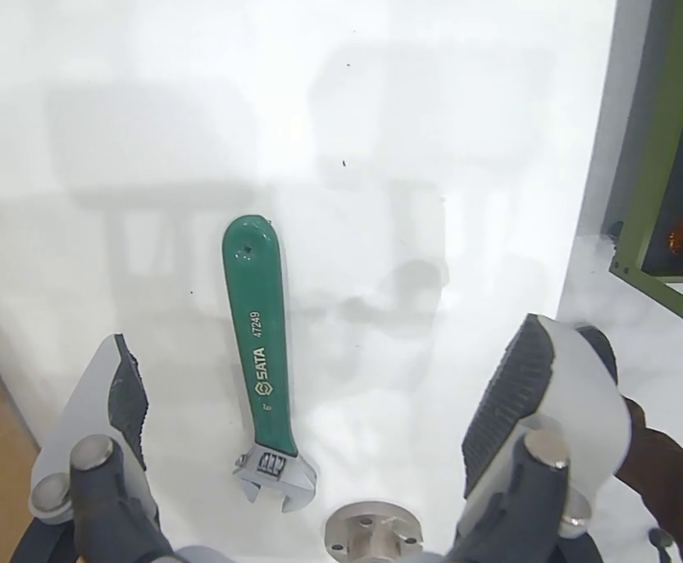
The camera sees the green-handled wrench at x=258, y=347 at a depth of 16 centimeters.
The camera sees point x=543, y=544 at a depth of 6 centimeters.
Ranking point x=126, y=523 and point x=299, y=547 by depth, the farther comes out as point x=299, y=547.
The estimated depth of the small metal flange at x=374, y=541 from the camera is 19 centimeters.
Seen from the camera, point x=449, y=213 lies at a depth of 14 centimeters.
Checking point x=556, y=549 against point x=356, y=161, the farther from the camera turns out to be point x=356, y=161.
